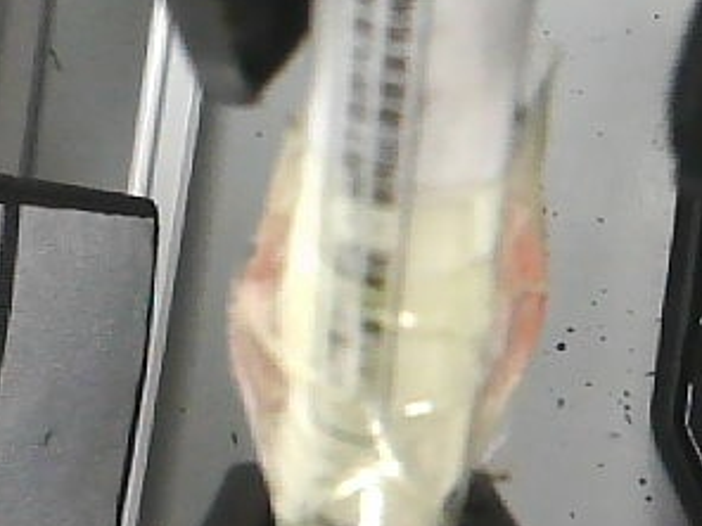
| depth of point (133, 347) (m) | 0.62 |
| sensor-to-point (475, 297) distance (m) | 0.08 |
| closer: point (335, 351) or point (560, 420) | point (335, 351) |
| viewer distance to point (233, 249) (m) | 1.07 |
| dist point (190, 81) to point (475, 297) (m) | 0.59 |
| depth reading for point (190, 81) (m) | 0.66 |
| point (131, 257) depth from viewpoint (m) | 0.60 |
